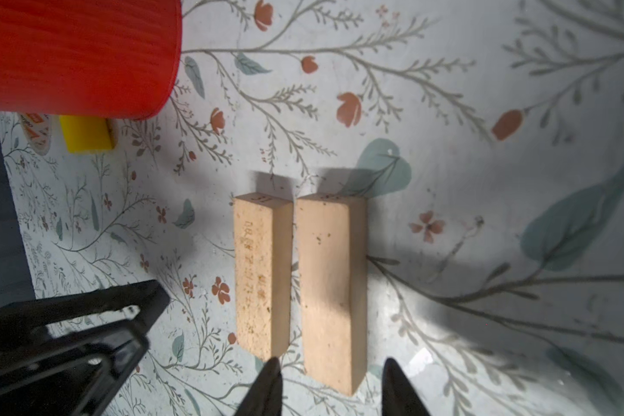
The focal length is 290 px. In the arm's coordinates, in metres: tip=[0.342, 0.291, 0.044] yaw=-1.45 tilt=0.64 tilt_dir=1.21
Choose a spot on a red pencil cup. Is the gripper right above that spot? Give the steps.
Red pencil cup: at (58, 32)
Spot straight below the gripper: (363, 334)
Gap right in the picture ≈ -0.118 m
Gap up in the picture ≈ 0.112 m
Picture right, in the arm's axes = (cos(yaw), sin(yaw)) = (cos(-1.45), sin(-1.45)) = (0.121, -0.993)
Picture up, in the arm's axes = (-sin(yaw), cos(yaw)) = (0.993, 0.121)
Move = gap right × picture right + gap up × picture up = -0.118 × (0.121, -0.993) + 0.112 × (0.993, 0.121) = (0.097, 0.131) m
Goal = tip + move = (0.342, 0.291) + (0.097, 0.131) = (0.439, 0.422) m
Length of the move = √(0.097² + 0.131²) = 0.163 m
Lined up (within 0.02 m)? 0.163 ≥ 0.02, so no
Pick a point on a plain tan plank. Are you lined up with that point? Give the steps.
Plain tan plank: at (330, 217)
Spot straight below the gripper: (363, 334)
Gap right in the picture ≈ -0.011 m
Gap up in the picture ≈ 0.045 m
Picture right, in the arm's axes = (cos(yaw), sin(yaw)) = (cos(-1.45), sin(-1.45)) = (0.121, -0.993)
Picture up, in the arm's axes = (-sin(yaw), cos(yaw)) = (0.993, 0.121)
Move = gap right × picture right + gap up × picture up = -0.011 × (0.121, -0.993) + 0.045 × (0.993, 0.121) = (0.043, 0.016) m
Goal = tip + move = (0.342, 0.291) + (0.043, 0.016) = (0.385, 0.307) m
Length of the move = √(0.043² + 0.016²) = 0.046 m
Lined up (within 0.02 m)? 0.046 ≥ 0.02, so no
